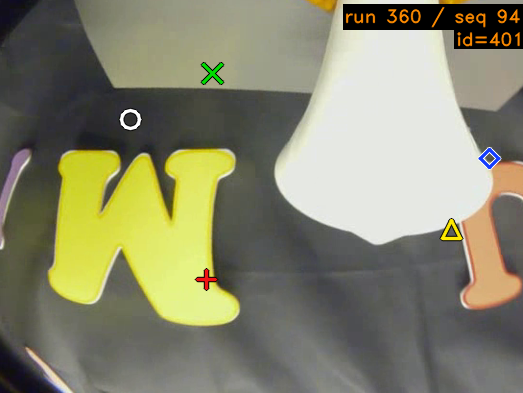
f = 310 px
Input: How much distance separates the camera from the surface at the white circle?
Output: 21.1 in
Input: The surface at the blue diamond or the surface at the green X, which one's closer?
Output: the surface at the green X
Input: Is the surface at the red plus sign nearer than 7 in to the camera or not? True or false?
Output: false
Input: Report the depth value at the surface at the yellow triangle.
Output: 16.1 in
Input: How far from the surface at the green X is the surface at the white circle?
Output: 13.3 in
